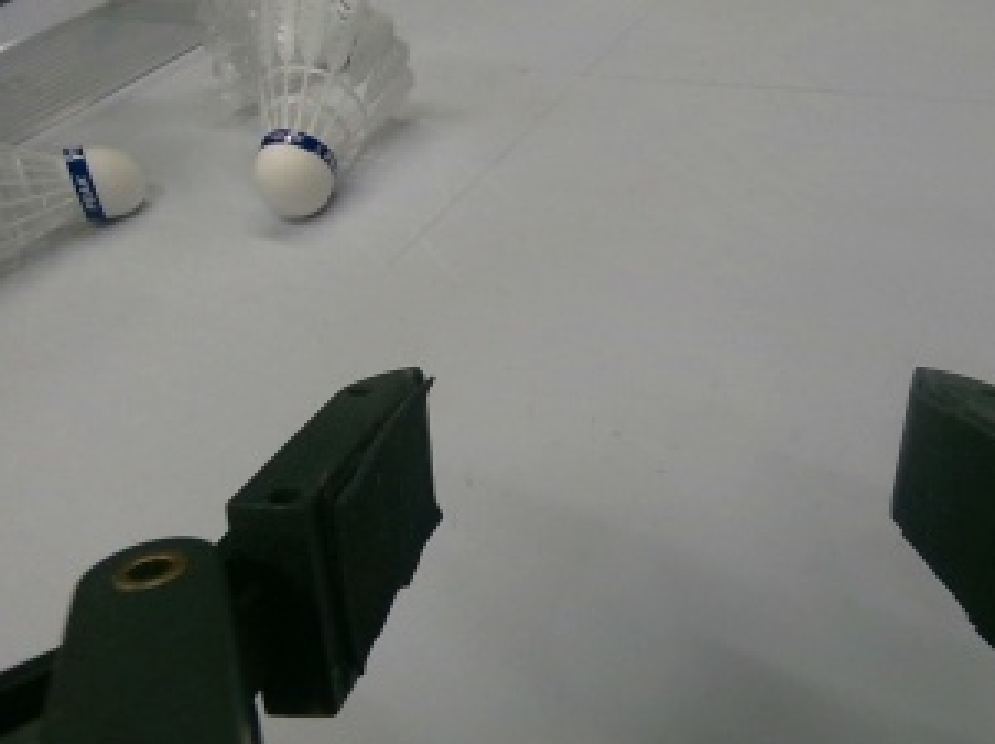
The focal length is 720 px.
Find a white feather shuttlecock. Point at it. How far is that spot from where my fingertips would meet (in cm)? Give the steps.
Where the fingertips would meet: at (663, 438), depth: about 11.2 cm
White feather shuttlecock: at (332, 54), depth: about 25.1 cm
Ahead = object depth - fingertip depth = 25.1 - 11.2 = 13.9 cm
Right of the fingertips: about -10.5 cm
Down from the fingertips: about -12.7 cm
Total distance = sqrt(ahead^2 + right^2 + down^2) = sqrt(13.9^2 + (-10.5)^2 + (-12.7)^2) = 21.6 cm
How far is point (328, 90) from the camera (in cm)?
25.0
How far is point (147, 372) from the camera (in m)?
0.206
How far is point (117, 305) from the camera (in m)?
0.233
